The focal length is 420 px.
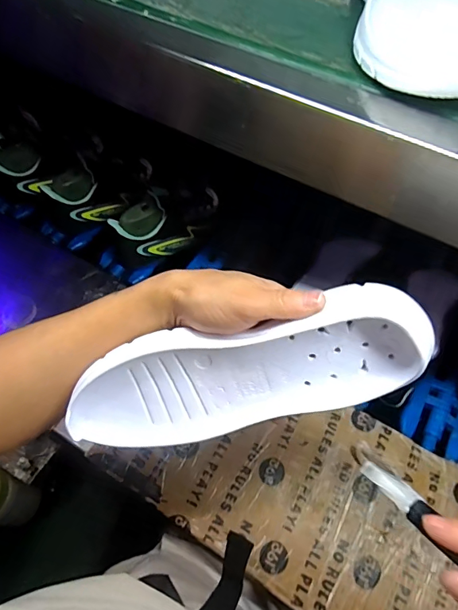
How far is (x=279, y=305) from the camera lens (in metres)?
0.311

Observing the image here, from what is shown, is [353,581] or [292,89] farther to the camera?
[353,581]

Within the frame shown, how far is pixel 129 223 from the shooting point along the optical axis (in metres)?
0.679

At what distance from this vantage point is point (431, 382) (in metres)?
0.653

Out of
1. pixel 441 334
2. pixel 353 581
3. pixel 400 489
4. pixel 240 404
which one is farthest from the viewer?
pixel 441 334

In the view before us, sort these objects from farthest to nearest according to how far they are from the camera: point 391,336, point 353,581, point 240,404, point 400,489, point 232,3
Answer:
point 353,581 → point 232,3 → point 240,404 → point 391,336 → point 400,489

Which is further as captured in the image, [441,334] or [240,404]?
[441,334]

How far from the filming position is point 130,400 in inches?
14.25

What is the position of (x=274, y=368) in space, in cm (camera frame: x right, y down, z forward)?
(3.7, 5.2, 34.7)

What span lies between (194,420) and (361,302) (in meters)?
0.175

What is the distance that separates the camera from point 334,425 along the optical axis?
0.572m

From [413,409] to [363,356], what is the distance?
35.4cm

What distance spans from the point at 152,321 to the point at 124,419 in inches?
3.57

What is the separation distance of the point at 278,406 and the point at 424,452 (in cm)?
31.8

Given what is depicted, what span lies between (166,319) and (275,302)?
0.094 meters

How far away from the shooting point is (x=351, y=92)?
332mm

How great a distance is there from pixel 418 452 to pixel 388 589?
0.541ft

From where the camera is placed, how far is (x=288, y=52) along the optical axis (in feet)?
1.194

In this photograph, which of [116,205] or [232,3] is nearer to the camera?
[232,3]

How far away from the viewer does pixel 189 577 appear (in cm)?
52.1

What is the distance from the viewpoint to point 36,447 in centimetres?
59.8

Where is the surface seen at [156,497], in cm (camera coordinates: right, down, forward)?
(-9.0, 24.0, 52.7)

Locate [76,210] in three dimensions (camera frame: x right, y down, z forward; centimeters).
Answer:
(-26.8, -16.5, 74.3)
